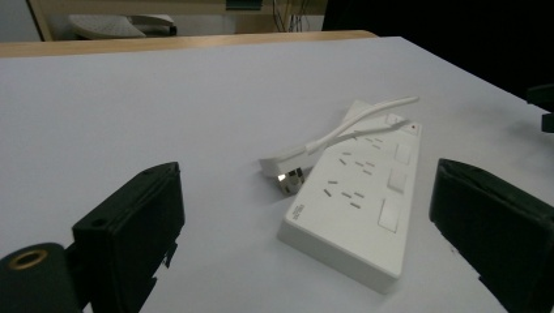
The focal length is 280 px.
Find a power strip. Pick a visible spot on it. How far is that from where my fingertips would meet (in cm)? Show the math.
Where the fingertips would meet: pixel (301, 175), depth ≈ 11.4 cm
Power strip: pixel (345, 223), depth ≈ 20.5 cm
Ahead = object depth - fingertip depth = 20.5 - 11.4 = 9.1 cm
Right of the fingertips ≈ 4.0 cm
Down from the fingertips ≈ 4.1 cm
Straight-line distance = sqrt(ahead^2 + right^2 + down^2) = sqrt(9.1^2 + 4.0^2 + 4.1^2) = 10.8 cm
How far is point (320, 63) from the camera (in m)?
0.48
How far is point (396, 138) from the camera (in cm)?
30.1
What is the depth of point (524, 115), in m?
0.47
